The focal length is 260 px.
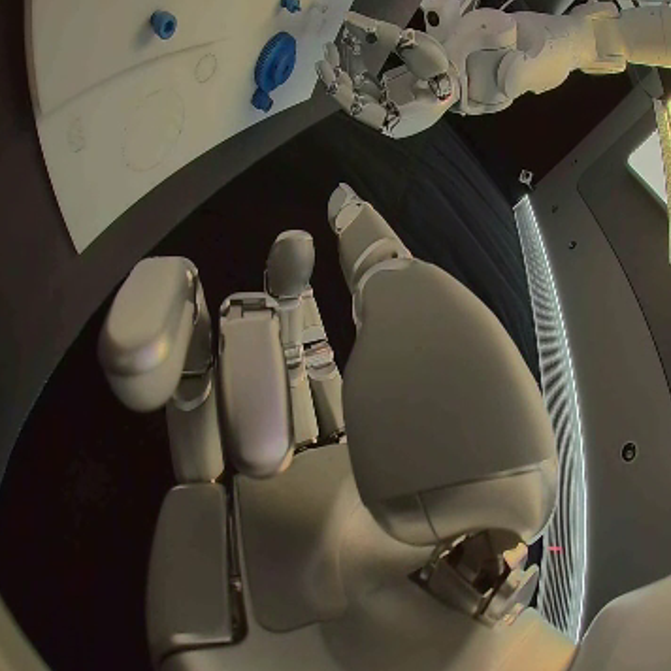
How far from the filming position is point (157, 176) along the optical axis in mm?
160

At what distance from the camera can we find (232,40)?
13.7cm

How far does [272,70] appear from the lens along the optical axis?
0.612ft

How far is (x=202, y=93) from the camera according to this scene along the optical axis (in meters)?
0.150
